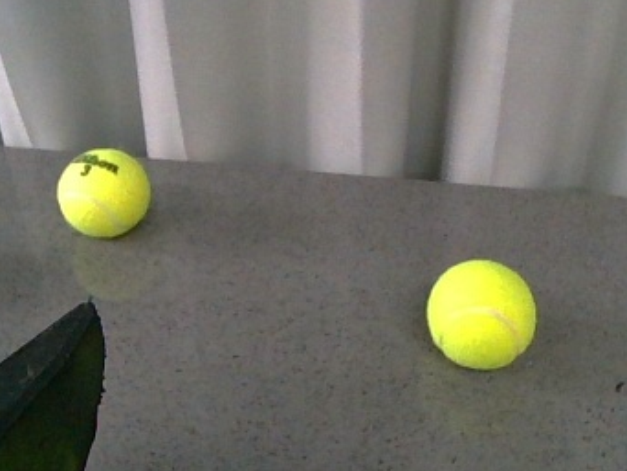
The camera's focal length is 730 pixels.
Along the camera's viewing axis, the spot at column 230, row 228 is 60.6 cm out.
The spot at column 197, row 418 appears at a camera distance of 44.5 cm.
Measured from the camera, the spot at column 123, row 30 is 65.5 cm away.
